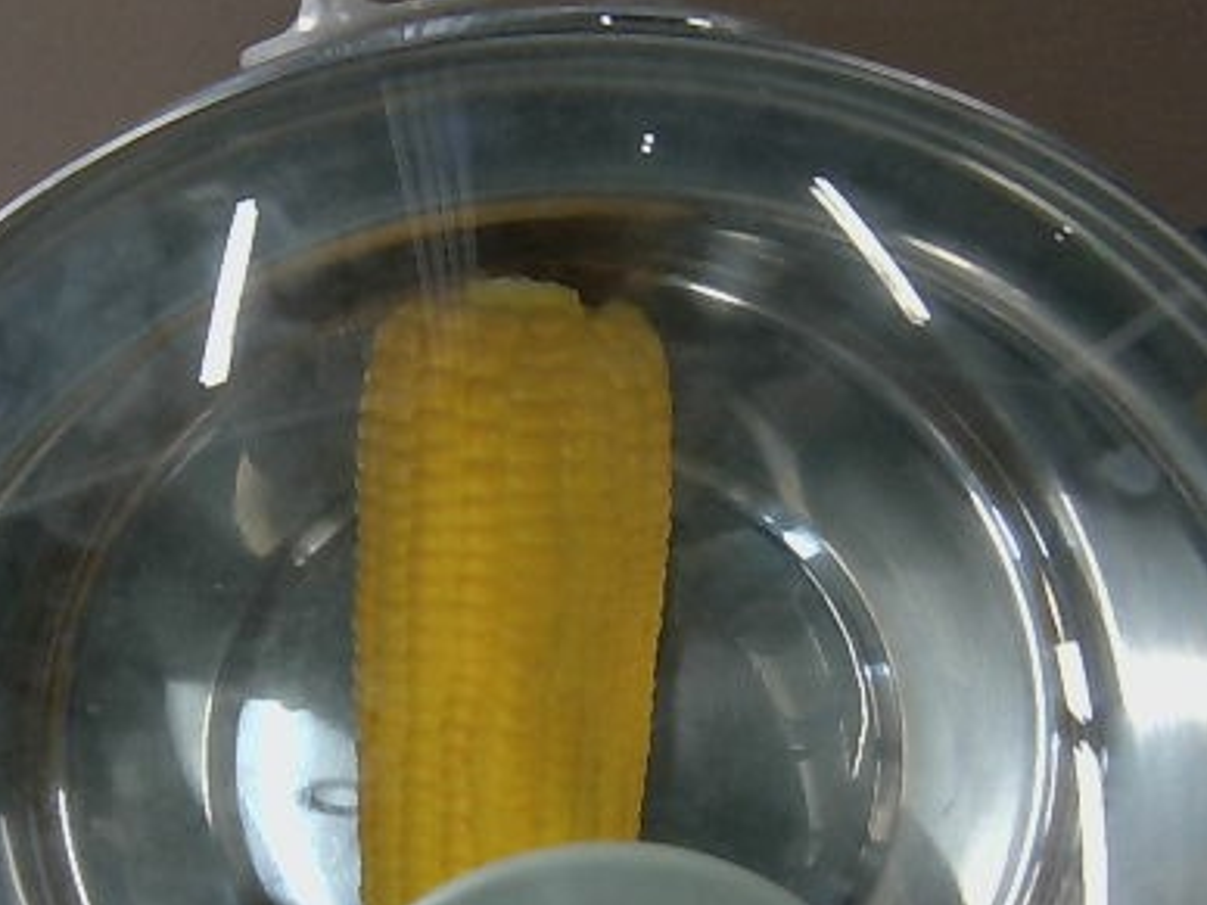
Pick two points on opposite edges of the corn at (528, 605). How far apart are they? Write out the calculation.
True size ≈ 5.0 cm
Edges: (355, 602), (660, 609)
Size in the image = √((660 - 355)² + (609 - 602)²) = 305 px
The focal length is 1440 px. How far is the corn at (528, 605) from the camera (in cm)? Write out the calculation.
Distance = focal length × true size / size in the image = 1440 × 5.0 / 305 = 23.6 cm
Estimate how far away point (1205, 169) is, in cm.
30.0
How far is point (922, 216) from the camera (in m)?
0.19
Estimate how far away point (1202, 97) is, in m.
0.30
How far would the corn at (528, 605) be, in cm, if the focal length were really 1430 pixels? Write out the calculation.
Distance = focal length × true size / size in the image = 1430 × 5.0 / 305 = 23.4 cm
